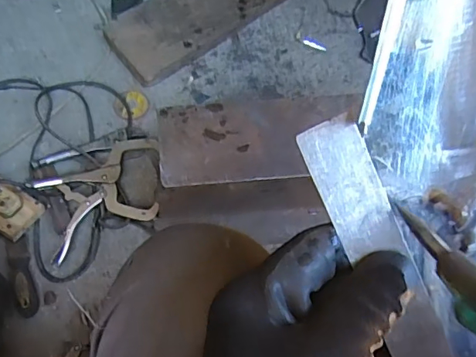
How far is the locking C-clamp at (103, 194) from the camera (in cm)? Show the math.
Edge pixels: (154, 140), (53, 265)
Actual size: about 28.8 cm
Size in pixels = sqrt((154 - 53)^2 + (265 - 140)^2) = 161 px
Focal length: about 480 px
Distance = focal length * actual size / size in pixels = 480 * 28.8 / 161 = 85.9 cm
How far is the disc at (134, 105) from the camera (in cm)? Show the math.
Edge pixels: (113, 105), (149, 105)
Actual size: about 7.1 cm
Size in pixels = 149 - 113 = 36 px
Distance = focal length * actual size / size in pixels = 480 * 7.1 / 36 = 94.7 cm
